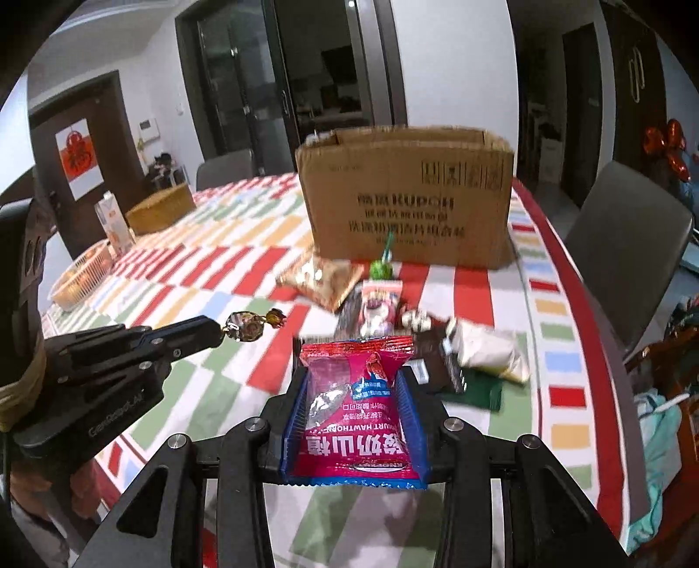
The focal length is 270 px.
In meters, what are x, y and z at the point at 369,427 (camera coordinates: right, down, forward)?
(0.006, 0.044, 0.086)

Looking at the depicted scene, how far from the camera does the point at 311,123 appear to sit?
10.013 ft

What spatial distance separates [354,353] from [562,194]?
3.553m

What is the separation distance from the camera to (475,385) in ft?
0.622

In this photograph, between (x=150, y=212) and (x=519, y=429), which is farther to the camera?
(x=150, y=212)

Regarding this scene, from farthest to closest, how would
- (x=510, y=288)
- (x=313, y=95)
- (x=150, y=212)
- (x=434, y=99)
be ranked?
(x=313, y=95)
(x=434, y=99)
(x=150, y=212)
(x=510, y=288)

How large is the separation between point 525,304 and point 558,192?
3351 mm

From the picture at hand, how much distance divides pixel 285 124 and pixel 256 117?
0.885 ft

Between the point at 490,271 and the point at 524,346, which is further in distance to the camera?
the point at 490,271

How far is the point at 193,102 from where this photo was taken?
1369 millimetres

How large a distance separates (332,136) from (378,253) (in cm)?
19.8

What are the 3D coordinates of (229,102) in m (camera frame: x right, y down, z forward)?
(-0.911, -1.462, 1.423)

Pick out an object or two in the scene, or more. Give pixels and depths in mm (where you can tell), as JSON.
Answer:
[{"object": "basket", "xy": [81, 276]}, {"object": "carton", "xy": [114, 221]}, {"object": "red snack packet", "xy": [355, 406], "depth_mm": 93}]

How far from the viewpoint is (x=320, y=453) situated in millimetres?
79

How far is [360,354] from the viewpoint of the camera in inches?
4.51

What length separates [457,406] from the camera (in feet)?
0.615

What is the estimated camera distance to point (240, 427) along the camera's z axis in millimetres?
73

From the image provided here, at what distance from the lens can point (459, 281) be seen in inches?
11.59
